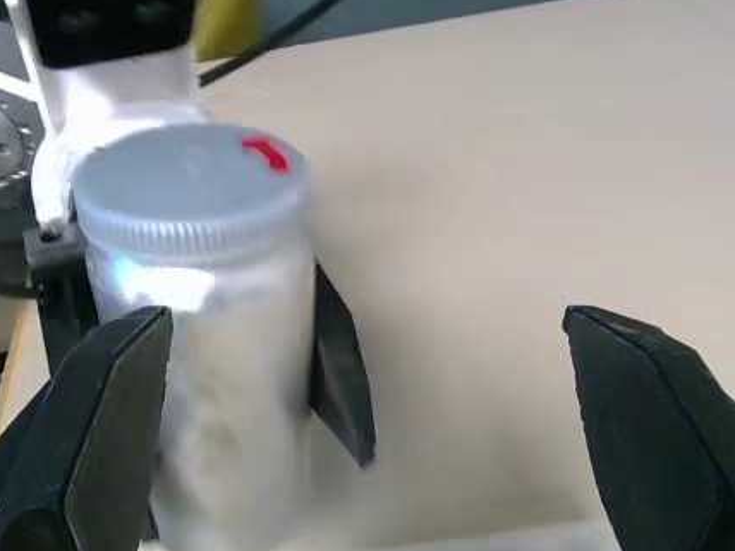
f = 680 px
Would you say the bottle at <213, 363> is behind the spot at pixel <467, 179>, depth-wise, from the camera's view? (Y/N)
N
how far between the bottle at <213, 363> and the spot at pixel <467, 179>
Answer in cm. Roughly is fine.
36cm
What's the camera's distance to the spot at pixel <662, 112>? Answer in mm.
525mm
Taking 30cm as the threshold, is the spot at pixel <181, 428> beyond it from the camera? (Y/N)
N
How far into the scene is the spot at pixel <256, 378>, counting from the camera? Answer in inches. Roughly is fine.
6in
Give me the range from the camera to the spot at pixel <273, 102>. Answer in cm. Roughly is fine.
61cm
